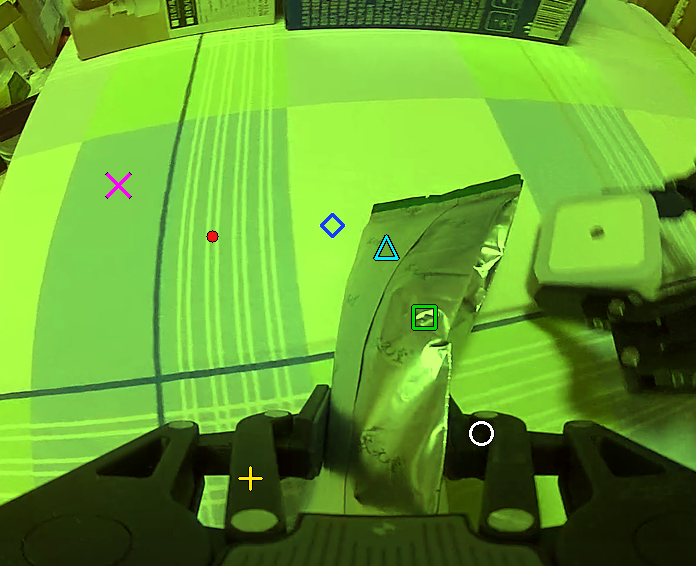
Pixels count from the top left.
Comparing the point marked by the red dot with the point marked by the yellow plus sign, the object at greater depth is the point marked by the red dot.
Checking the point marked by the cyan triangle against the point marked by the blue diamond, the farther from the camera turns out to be the point marked by the blue diamond.
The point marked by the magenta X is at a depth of 24 centimetres.
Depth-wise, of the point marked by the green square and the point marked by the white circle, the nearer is the point marked by the white circle.
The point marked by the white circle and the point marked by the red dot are 18 centimetres apart.
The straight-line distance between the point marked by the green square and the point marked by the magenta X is 21 centimetres.
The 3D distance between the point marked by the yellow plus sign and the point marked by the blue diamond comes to 18 centimetres.
